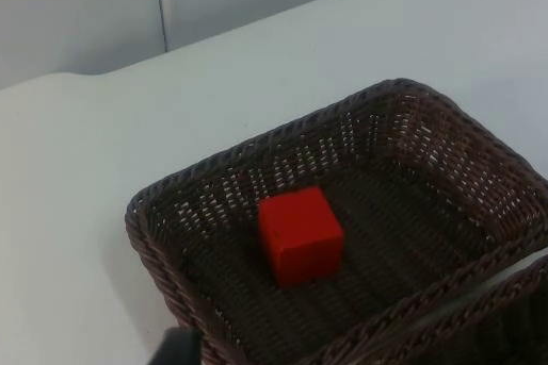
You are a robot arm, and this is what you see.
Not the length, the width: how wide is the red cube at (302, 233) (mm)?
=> 56 millimeters
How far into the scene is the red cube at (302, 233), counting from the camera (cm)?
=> 47.2 centimeters
